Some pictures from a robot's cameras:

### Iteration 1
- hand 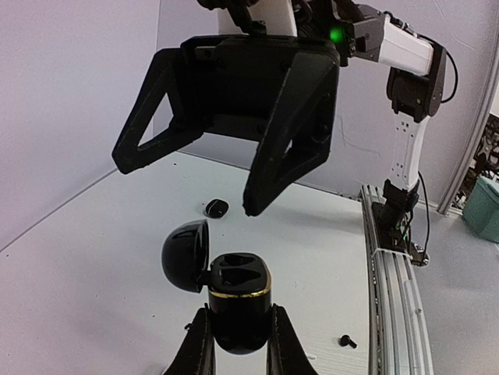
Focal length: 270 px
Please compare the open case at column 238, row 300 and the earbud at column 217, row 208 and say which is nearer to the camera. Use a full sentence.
Looking at the open case at column 238, row 300 and the earbud at column 217, row 208, the camera sits closer to the open case.

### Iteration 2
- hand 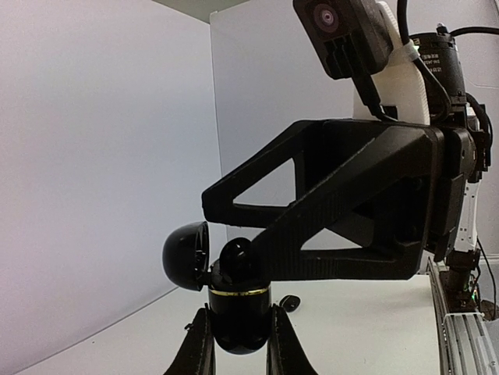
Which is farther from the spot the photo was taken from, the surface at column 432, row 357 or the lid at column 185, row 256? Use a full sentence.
Comparing how far the surface at column 432, row 357 and the lid at column 185, row 256 are from the camera, the farther is the surface at column 432, row 357.
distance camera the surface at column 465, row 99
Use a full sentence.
The surface at column 465, row 99 lies at roughly 13.6 cm from the camera.
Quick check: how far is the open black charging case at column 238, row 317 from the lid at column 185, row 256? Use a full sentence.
The direct distance between the open black charging case at column 238, row 317 and the lid at column 185, row 256 works out to 2.9 cm.
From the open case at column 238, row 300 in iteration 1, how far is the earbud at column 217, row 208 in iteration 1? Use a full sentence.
The estimated distance from the earbud at column 217, row 208 in iteration 1 to the open case at column 238, row 300 in iteration 1 is 52.7 cm.
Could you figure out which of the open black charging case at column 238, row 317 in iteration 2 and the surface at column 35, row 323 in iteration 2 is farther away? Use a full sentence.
When the open black charging case at column 238, row 317 in iteration 2 and the surface at column 35, row 323 in iteration 2 are compared by camera distance, the farther is the surface at column 35, row 323 in iteration 2.

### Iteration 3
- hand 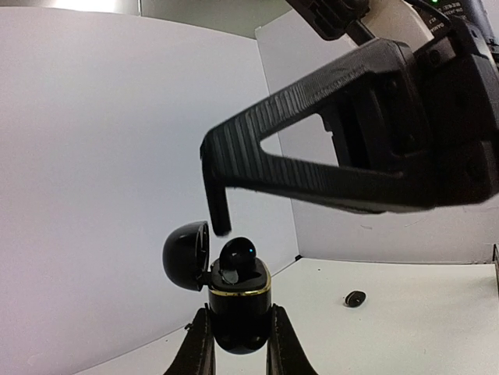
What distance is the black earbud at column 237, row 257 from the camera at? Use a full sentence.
From where the picture was taken, the black earbud at column 237, row 257 is about 9.5 cm away.
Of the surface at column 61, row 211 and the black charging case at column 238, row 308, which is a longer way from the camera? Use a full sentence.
Given the surface at column 61, row 211 and the black charging case at column 238, row 308, the farther one from the lens is the surface at column 61, row 211.
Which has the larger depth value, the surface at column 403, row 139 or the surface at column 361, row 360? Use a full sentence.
When the surface at column 403, row 139 and the surface at column 361, row 360 are compared by camera distance, the farther is the surface at column 361, row 360.

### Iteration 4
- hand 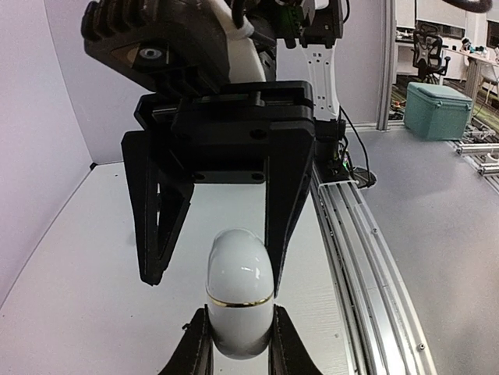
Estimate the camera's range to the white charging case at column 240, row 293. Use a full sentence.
Measured from the camera, the white charging case at column 240, row 293 is 7.3 cm away.
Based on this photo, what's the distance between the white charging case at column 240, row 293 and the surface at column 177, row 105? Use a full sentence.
The distance of the white charging case at column 240, row 293 from the surface at column 177, row 105 is about 10.6 cm.
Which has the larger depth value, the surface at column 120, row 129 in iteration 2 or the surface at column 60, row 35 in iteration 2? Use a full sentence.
Given the surface at column 120, row 129 in iteration 2 and the surface at column 60, row 35 in iteration 2, the farther one from the lens is the surface at column 120, row 129 in iteration 2.
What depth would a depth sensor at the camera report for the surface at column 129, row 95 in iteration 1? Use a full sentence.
The camera sees the surface at column 129, row 95 in iteration 1 at a depth of 71.7 cm.

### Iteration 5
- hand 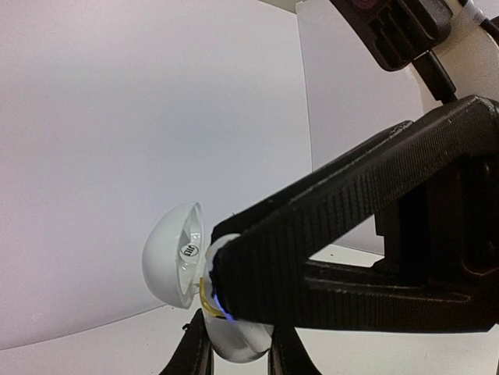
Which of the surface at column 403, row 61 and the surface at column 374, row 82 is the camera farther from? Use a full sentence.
From the camera's viewpoint, the farther of the surface at column 403, row 61 and the surface at column 374, row 82 is the surface at column 374, row 82.
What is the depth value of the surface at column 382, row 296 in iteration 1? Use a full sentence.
The z-distance from the camera to the surface at column 382, row 296 in iteration 1 is 43.2 cm.
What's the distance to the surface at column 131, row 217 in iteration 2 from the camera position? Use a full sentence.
In camera coordinates, the surface at column 131, row 217 in iteration 2 has a depth of 64.9 cm.
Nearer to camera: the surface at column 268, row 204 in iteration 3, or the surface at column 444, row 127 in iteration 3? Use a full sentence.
Looking at the surface at column 268, row 204 in iteration 3 and the surface at column 444, row 127 in iteration 3, what sits nearer the lens is the surface at column 444, row 127 in iteration 3.
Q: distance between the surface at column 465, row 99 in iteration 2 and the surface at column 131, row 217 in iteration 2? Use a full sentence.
The estimated distance from the surface at column 131, row 217 in iteration 2 to the surface at column 465, row 99 in iteration 2 is 69.7 cm.
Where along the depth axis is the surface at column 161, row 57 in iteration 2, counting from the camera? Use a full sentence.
In camera coordinates, the surface at column 161, row 57 in iteration 2 has a depth of 71.5 cm.
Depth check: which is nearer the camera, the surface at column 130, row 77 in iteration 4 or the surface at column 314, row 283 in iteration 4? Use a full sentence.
Of the surface at column 130, row 77 in iteration 4 and the surface at column 314, row 283 in iteration 4, nearest the camera position is the surface at column 130, row 77 in iteration 4.
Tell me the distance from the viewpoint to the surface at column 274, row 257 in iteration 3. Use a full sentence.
From where the picture was taken, the surface at column 274, row 257 in iteration 3 is about 93.7 cm away.
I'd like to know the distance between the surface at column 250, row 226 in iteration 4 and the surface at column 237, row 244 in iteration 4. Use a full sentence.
In the real scene, the surface at column 250, row 226 in iteration 4 and the surface at column 237, row 244 in iteration 4 are separated by 46.8 cm, point to point.
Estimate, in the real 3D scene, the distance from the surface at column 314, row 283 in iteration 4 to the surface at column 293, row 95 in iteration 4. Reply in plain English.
Straight-line distance, the surface at column 314, row 283 in iteration 4 to the surface at column 293, row 95 in iteration 4: 36.9 cm.
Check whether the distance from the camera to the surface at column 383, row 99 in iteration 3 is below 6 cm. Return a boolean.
false
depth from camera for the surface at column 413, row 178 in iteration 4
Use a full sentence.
The z-distance from the camera to the surface at column 413, row 178 in iteration 4 is 59.2 cm.
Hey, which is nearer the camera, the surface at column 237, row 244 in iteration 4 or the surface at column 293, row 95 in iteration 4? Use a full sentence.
Weighing the surface at column 237, row 244 in iteration 4 against the surface at column 293, row 95 in iteration 4 for camera distance, the nearer is the surface at column 237, row 244 in iteration 4.
